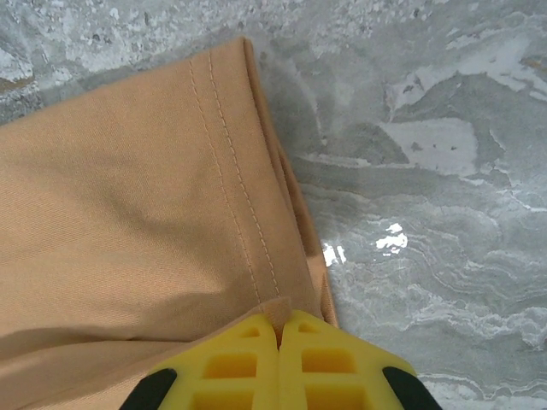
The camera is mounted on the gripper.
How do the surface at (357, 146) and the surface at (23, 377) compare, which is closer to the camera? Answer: the surface at (357, 146)
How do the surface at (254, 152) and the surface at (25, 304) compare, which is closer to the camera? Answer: the surface at (254, 152)
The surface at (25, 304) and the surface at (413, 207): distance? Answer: 15.9 cm
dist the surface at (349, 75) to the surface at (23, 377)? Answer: 17.8 cm
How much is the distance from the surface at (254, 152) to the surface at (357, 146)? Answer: 3.8 cm
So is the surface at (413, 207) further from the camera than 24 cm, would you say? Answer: nope
